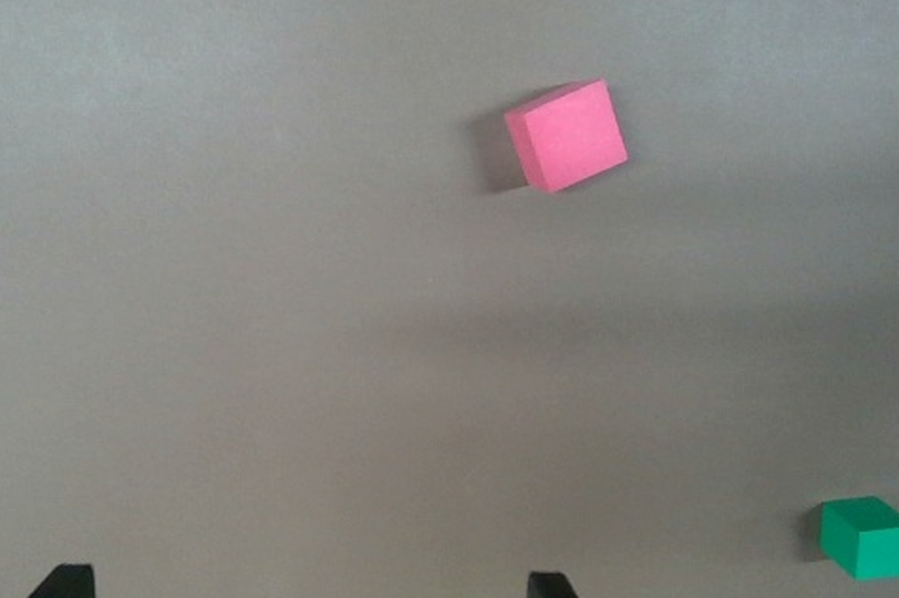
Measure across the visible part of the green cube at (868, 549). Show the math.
Actual size ≈ 7.0 cm
Edges: (868, 498), (868, 578)
Size in the image = 578 - 498 = 80 px
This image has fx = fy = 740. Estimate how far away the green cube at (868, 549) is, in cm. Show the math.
Distance = focal length * actual size / size in the image = 740 * 7.0 / 80 = 64.8 cm
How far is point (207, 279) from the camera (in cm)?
59.2
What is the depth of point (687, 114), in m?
0.561
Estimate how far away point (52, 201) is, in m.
0.571
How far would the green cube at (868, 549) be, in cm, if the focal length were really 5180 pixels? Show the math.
Distance = focal length * actual size / size in the image = 5180 * 7.0 / 80 = 453.2 cm
